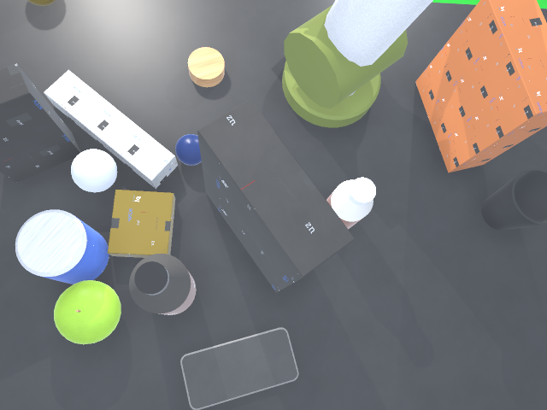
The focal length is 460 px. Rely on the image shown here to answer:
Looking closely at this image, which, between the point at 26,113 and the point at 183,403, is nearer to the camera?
the point at 26,113

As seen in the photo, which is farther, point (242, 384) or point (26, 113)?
point (242, 384)

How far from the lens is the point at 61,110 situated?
638mm

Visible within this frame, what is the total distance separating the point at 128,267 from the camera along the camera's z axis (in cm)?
60.3

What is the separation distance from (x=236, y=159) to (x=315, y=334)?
0.293m

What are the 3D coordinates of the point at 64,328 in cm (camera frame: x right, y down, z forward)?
(-23.6, 14.0, 52.0)

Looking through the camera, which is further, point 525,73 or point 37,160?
point 37,160

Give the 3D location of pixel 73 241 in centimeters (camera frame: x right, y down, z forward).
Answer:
(-21.6, 3.9, 49.7)

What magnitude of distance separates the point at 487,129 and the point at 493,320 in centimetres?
26.5

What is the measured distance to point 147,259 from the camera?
47.3 centimetres

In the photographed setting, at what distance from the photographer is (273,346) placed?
0.590m

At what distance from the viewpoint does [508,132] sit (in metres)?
0.540

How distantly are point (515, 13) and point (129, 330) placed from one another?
59.7cm

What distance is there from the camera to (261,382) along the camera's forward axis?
57.8cm

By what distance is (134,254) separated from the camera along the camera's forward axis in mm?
584

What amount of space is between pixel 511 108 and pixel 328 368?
0.388 m

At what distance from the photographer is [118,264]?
23.74 inches

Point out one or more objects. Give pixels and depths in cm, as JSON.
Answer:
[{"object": "bottle", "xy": [353, 200], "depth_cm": 52.2}, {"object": "ball", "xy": [188, 149], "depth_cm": 60.9}, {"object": "box", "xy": [30, 129], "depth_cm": 52.0}]
